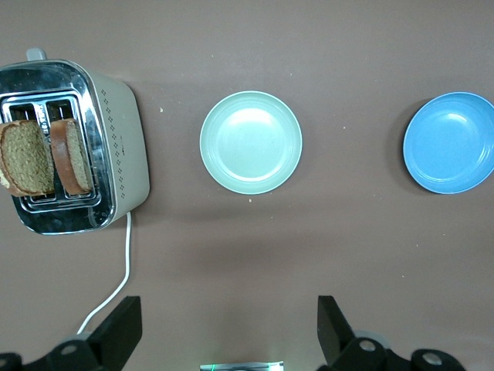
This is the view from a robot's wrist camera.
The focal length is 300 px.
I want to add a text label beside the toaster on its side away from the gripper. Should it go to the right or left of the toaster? Left.
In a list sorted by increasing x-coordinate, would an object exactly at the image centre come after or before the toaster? After.
